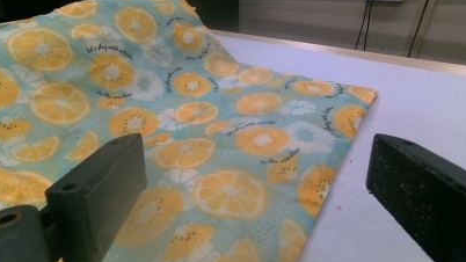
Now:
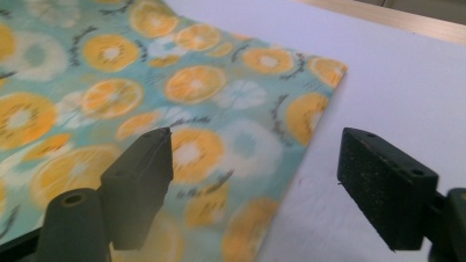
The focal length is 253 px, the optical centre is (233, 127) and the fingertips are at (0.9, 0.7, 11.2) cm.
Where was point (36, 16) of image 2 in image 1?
[147, 59]
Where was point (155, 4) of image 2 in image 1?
[222, 54]
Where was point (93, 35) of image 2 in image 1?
[180, 73]
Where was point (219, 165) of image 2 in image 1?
[288, 146]
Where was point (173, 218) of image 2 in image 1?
[259, 176]
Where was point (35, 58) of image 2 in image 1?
[144, 85]
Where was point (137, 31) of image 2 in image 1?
[209, 72]
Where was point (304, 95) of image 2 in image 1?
[346, 106]
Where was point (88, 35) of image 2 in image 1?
[177, 72]
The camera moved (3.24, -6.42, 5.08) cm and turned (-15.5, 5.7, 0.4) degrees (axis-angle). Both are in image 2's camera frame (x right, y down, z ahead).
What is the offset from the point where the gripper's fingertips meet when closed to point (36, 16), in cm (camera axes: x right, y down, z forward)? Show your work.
Match in image 1: (147, 59)
Lens distortion: small
Without the rotation = (147, 59) rotated by (15.5, -5.7, -0.4) degrees = (104, -27)
Disparity in x = 104 - 36 = 68 px
Pixels from centre = 104 - 233 = -129 px
Depth = (focal length · move right - pixels from centre · move ahead) / disparity = (253 · 3.24 - (-129) · 5.08) / 68 = (819.72 - (-655.32)) / 68 = 1475.04 / 68 = 21.7 cm
Right of the camera ≈ -17.1 cm
Down from the camera ≈ -9.6 cm
Offset = (right, down, depth) - fingertips = (-17.1, -9.6, 21.7) - (0.9, 0.7, 11.2) = (-18.0, -10.3, 10.5) cm
Would the fingertips close on that exact spot? no
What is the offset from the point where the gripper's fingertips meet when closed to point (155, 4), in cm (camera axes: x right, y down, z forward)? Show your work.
Match in image 1: (222, 54)
Lens distortion: small
Without the rotation = (222, 54) rotated by (15.5, -5.7, -0.4) degrees = (193, -30)
Disparity in x = 193 - 155 = 38 px
Pixels from centre = 193 - 233 = -40 px
Depth = (focal length · move right - pixels from centre · move ahead) / disparity = (253 · 3.24 - (-40) · 5.08) / 38 = (819.72 - (-203.2)) / 38 = 1022.92 / 38 = 26.9 cm
Right of the camera ≈ -8.3 cm
Down from the camera ≈ -13.2 cm
Offset = (right, down, depth) - fingertips = (-8.3, -13.2, 26.9) - (0.9, 0.7, 11.2) = (-9.2, -13.9, 15.7) cm
Would the fingertips close on that exact spot? no
